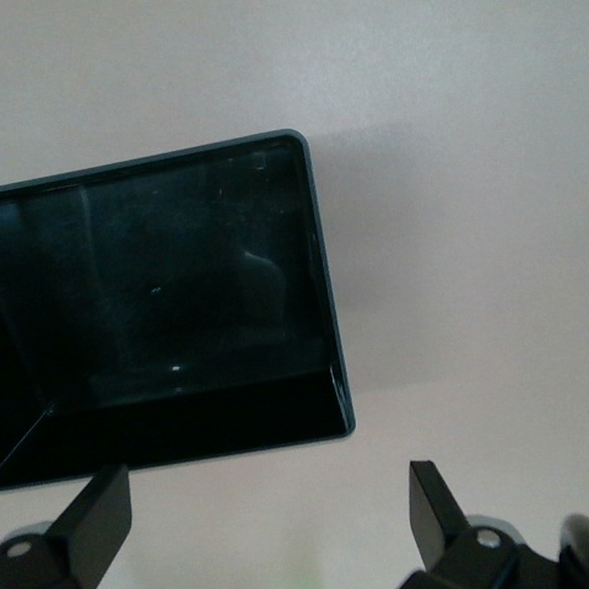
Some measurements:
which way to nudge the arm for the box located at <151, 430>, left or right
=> Hmm, left.
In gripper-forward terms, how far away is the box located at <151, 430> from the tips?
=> Around 25.7cm to go.
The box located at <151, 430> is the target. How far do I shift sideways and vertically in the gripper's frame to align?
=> The gripper should go 12.2cm to the left and 9.1cm down.
